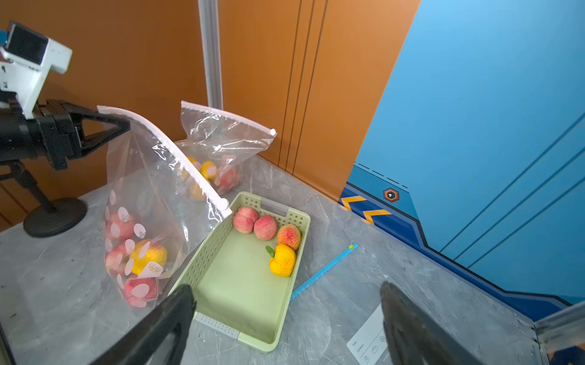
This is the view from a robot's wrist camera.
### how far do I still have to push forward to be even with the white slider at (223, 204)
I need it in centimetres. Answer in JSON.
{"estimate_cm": 18.0}

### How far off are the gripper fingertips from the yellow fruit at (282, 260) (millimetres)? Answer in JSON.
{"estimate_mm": 398}

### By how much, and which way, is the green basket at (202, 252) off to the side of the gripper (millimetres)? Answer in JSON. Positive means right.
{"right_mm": -185}

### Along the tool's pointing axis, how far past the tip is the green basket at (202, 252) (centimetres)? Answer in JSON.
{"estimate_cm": 26.9}

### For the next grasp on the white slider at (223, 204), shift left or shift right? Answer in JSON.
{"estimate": "left"}

